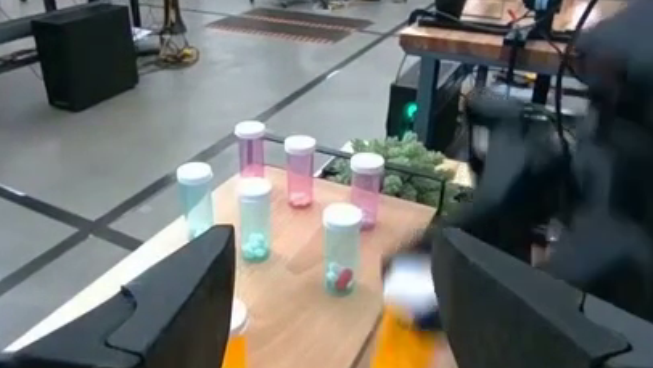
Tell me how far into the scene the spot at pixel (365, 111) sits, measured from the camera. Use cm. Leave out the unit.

320.0

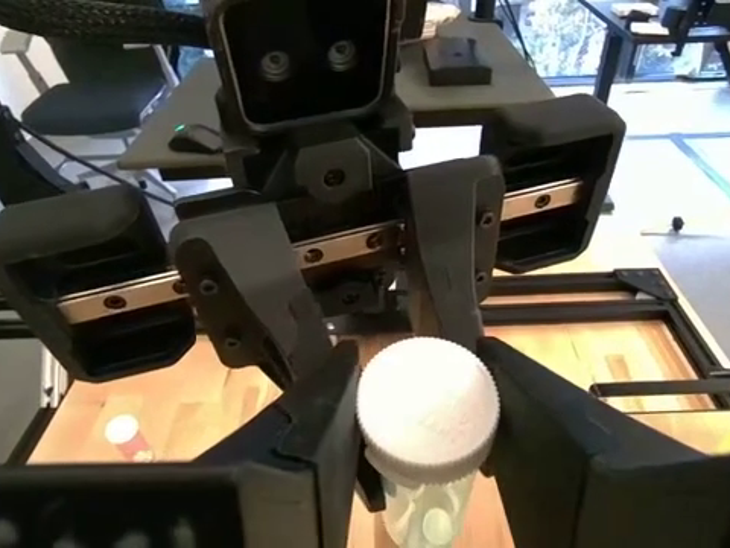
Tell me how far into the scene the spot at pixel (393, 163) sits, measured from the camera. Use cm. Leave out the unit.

15.3

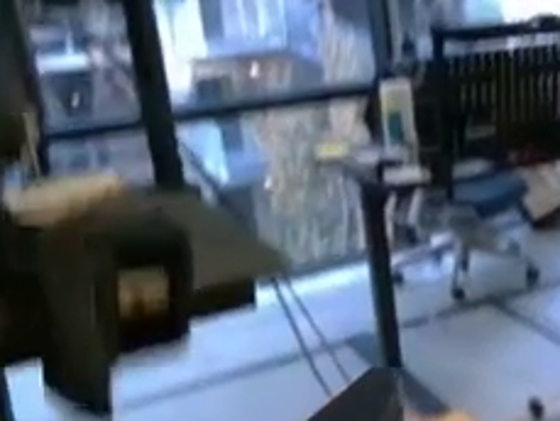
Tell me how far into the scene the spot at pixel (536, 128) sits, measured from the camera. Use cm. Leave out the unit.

228.5

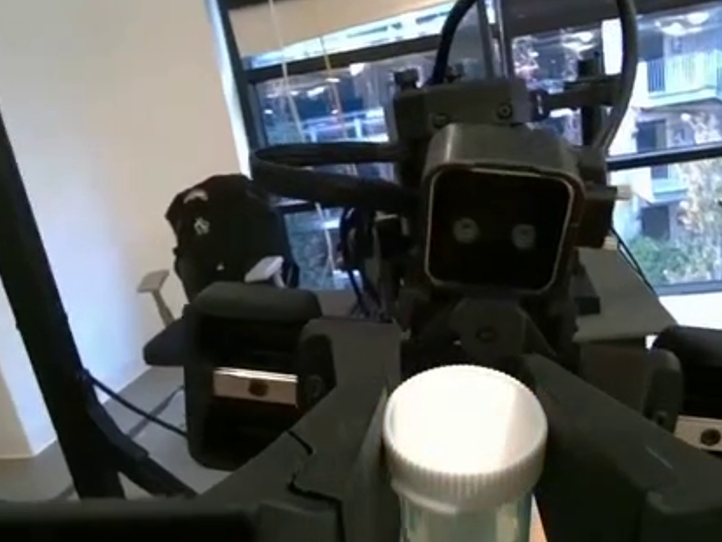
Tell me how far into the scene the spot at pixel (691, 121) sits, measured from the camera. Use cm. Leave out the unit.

312.7

